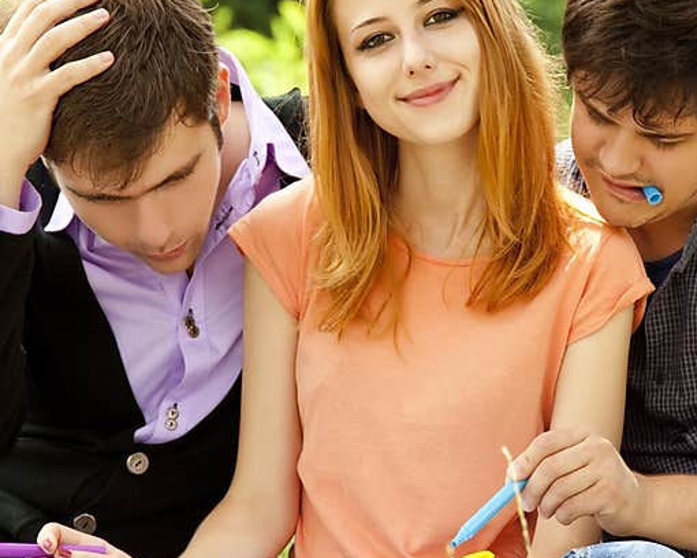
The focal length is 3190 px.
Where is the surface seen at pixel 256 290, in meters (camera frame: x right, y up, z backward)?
(-0.14, -0.02, -4.78)

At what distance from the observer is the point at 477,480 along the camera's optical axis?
4508mm

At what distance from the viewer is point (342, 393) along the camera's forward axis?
462 cm

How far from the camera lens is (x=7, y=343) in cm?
455

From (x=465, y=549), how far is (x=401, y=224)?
21.3 inches

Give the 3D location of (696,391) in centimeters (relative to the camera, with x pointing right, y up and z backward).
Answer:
(52, -17, -478)

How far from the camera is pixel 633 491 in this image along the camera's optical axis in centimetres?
428

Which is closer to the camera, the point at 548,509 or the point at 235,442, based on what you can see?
the point at 548,509

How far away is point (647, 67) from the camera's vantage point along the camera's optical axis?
4477 mm

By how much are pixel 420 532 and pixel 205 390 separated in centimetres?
55

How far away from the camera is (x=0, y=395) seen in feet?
15.2

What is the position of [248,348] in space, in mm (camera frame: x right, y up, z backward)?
(-150, -103, -4774)

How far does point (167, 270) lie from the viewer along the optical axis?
4.74 meters

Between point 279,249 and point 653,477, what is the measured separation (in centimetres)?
67

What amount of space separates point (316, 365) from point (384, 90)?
0.44m

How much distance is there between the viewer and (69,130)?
4.36 meters

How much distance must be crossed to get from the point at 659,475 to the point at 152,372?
0.80 meters

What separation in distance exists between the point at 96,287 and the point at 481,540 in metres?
0.76

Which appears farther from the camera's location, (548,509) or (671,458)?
(671,458)

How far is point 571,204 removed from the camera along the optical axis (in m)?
4.73
